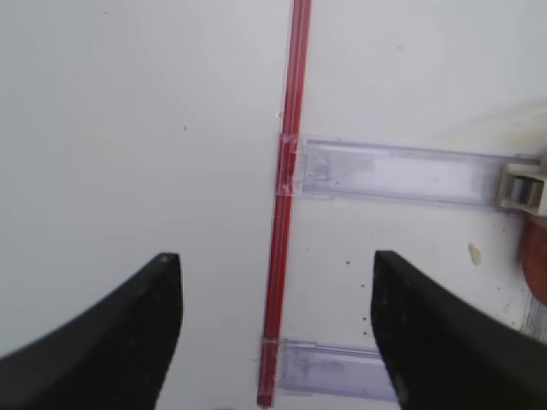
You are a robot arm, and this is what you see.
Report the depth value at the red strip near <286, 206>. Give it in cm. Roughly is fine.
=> Looks like 27 cm.
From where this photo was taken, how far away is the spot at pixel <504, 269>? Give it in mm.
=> I'd estimate 264 mm.
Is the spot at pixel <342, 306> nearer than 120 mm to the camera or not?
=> no
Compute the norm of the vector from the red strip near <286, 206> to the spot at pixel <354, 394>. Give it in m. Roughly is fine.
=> Estimated: 0.14 m.
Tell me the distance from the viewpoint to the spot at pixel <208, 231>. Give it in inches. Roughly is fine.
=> The depth is 11 in.
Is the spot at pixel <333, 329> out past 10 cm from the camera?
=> yes
